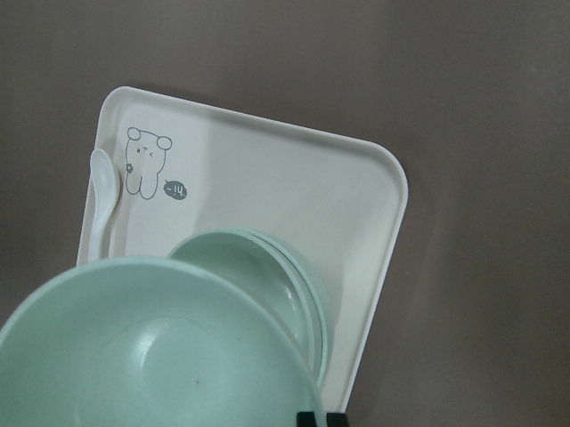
Input: Need the closer of the spot at pixel column 362, row 362 and the spot at pixel column 61, row 166 to the camera.
Output: spot at pixel column 362, row 362
Input: Kindly provide the distance between the spot at pixel column 362, row 362 and the spot at pixel column 231, row 407. Measure in m. Just the number.
Output: 0.124
Input: How far back from the lens is the spot at pixel column 117, row 291? Measure in m. Just the number.
Output: 0.182
Input: Determine the distance from the spot at pixel column 105, row 116 to the spot at pixel column 61, row 166. Measure in m. Just the number.
Output: 0.100
Input: Which one is closer up, the spot at pixel column 105, row 116 or the spot at pixel column 289, row 356?
Output: spot at pixel column 289, row 356
Input: The spot at pixel column 231, row 407 and the spot at pixel column 425, row 24: which of them is farther from the lens?
Output: spot at pixel column 425, row 24
Input: what is distance between the spot at pixel column 425, row 24 and the spot at pixel column 289, row 356
Measure in m. Just the number.
Output: 0.217
